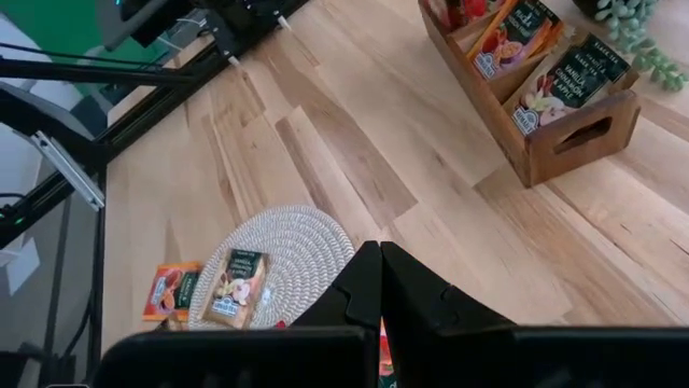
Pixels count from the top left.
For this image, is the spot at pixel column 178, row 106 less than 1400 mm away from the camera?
Yes.
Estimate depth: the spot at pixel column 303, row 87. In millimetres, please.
Approx. 481 mm.
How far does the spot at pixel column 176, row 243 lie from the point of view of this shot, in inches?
Approx. 17 in.
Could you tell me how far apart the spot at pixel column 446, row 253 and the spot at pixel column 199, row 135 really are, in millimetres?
Approx. 429 mm.
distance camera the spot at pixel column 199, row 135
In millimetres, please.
Approx. 541 mm.
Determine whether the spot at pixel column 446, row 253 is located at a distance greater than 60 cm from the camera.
No.
